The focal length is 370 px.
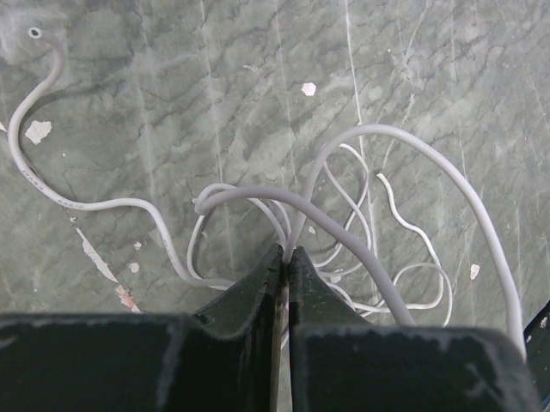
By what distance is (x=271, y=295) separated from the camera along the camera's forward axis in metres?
0.093

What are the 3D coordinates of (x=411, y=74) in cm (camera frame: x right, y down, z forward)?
(7.7, -7.4, 20.2)

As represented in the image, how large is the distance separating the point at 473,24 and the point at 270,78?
0.144 metres

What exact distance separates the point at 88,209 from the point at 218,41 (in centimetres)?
8.7

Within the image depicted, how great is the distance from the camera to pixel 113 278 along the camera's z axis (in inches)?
5.93

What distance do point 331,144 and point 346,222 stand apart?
0.136 ft

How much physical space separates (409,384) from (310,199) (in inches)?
5.96

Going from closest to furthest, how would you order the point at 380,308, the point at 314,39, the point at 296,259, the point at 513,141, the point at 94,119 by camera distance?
the point at 296,259 → the point at 94,119 → the point at 314,39 → the point at 380,308 → the point at 513,141

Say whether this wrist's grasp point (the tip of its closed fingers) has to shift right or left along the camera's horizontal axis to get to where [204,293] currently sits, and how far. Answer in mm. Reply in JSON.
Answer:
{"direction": "left", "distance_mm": 36}

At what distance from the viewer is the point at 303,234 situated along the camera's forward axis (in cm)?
18.2

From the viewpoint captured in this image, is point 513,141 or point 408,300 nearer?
point 408,300

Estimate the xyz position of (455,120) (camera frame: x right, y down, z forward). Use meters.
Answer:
(0.110, -0.052, 0.217)

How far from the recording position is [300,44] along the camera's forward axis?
176 mm

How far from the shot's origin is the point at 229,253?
0.168 m

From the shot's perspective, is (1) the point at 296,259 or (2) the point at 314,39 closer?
(1) the point at 296,259

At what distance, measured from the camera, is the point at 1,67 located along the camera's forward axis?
0.438ft

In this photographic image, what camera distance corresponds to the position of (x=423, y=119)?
208mm

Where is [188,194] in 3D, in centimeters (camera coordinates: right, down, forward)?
(-3.6, -0.5, 16.0)

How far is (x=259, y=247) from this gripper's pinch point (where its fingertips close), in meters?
0.027

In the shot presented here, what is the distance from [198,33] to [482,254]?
0.212 m

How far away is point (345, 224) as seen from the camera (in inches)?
7.53

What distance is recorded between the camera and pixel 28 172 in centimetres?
13.8

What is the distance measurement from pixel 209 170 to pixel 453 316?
6.98 inches

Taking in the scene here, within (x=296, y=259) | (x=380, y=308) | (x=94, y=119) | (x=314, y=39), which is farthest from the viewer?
(x=380, y=308)

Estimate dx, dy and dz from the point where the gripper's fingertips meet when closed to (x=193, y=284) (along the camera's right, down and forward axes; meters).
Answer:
(-0.041, 0.016, 0.014)

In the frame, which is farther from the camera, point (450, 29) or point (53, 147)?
point (450, 29)

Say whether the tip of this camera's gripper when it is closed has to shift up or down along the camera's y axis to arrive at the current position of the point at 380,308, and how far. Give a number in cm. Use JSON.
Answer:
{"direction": "down", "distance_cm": 3.9}
